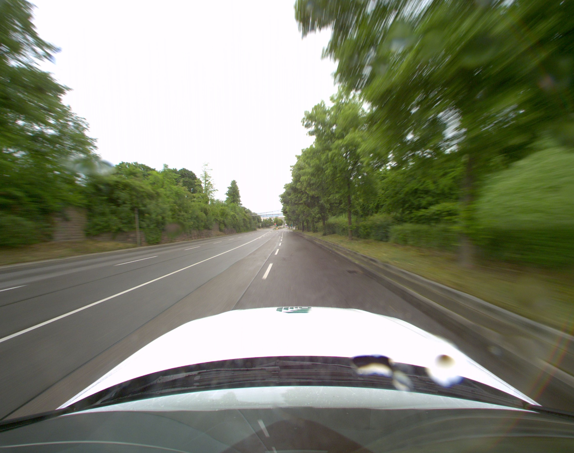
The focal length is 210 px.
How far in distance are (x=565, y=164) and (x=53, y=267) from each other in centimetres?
2240

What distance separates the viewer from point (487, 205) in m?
10.8

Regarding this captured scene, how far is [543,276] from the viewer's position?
377cm

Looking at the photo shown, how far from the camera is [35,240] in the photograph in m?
10.1

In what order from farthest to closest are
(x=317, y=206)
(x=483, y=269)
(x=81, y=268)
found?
(x=317, y=206)
(x=81, y=268)
(x=483, y=269)

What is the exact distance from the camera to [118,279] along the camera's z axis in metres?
6.65

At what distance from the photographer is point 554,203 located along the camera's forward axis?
8053mm

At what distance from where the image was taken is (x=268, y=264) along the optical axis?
8917 mm

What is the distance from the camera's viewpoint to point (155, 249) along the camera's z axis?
15.8 meters

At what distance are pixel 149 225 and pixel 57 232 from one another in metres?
5.56

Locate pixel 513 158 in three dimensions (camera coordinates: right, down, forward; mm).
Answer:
(5505, -1623, 5311)

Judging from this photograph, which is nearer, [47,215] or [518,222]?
[518,222]

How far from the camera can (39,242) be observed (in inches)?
439

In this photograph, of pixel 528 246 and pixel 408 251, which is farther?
pixel 408 251

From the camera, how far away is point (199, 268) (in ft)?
27.2

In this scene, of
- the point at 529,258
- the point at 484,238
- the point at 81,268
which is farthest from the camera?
the point at 81,268

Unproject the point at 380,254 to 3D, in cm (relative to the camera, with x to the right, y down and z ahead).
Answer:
(333, 107, 797)

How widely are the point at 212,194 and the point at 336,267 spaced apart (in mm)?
33367

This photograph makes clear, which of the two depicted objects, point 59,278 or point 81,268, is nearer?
point 59,278

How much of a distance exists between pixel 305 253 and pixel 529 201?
395 inches

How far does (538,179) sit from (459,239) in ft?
30.8

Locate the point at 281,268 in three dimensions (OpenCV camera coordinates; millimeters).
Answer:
(-338, 1583, 7935)

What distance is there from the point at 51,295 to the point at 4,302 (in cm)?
71
